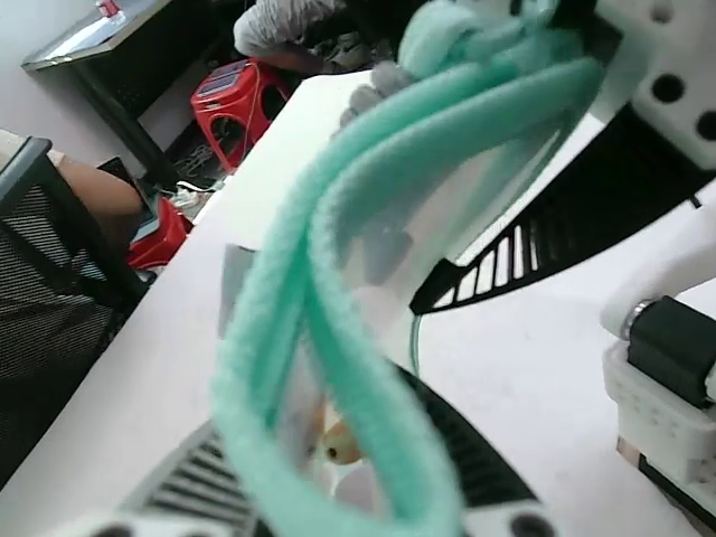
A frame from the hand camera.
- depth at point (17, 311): 58.1 cm
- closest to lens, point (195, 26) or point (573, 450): point (573, 450)
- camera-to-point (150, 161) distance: 226.3 cm
